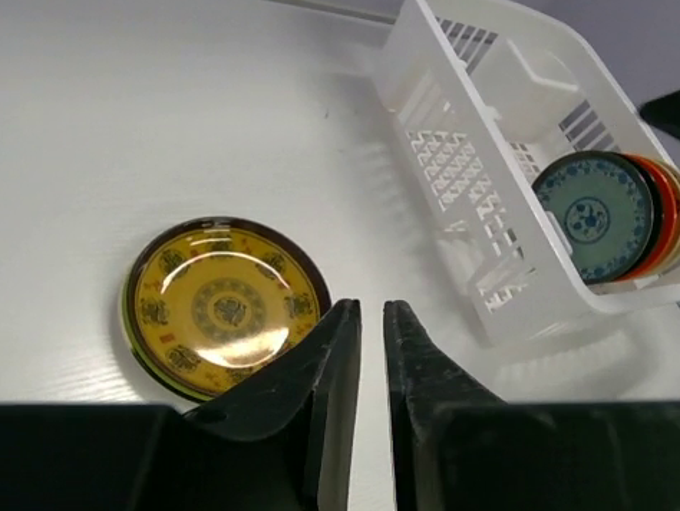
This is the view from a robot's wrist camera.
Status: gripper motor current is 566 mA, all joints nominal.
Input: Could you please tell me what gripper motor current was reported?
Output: The reported gripper motor current is 566 mA.
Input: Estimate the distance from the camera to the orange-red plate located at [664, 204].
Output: From the lens, the orange-red plate located at [664, 204] is about 55.5 cm away.
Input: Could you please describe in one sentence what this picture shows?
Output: A dark two-fingered gripper is over a white surface, with a patterned yellow plate lying on it and a white plastic rack holding several colourful plates to the right.
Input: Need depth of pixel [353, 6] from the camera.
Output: By my estimate, pixel [353, 6] is 78.3 cm from the camera.
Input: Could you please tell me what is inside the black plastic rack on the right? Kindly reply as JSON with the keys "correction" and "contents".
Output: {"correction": "The rack is white, not black.", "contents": "several colourful plates standing on edge and a white container-like part"}
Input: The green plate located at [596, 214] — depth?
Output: The green plate located at [596, 214] has a depth from the camera of 59.1 cm.
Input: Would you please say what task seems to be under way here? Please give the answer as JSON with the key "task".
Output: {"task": "moving plates between the tabletop and the rack"}
